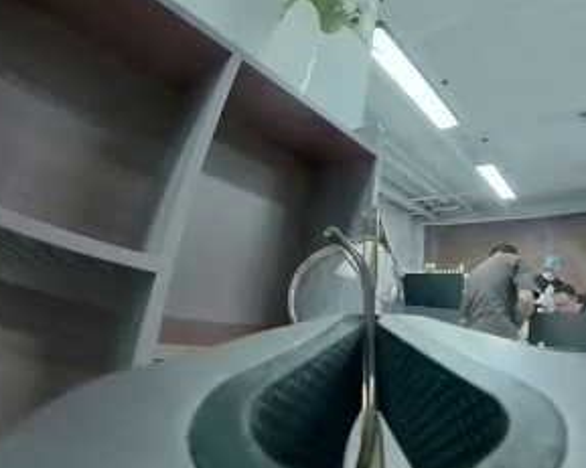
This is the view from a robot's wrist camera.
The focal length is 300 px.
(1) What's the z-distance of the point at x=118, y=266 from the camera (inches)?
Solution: ~9.3 inches
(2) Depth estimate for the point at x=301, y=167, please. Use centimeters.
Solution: ~49.9 centimeters
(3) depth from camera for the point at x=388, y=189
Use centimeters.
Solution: ~460.6 centimeters
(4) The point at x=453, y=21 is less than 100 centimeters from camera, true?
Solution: No
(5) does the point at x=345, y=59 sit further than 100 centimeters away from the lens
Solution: No
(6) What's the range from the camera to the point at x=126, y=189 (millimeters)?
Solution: ~335 millimeters
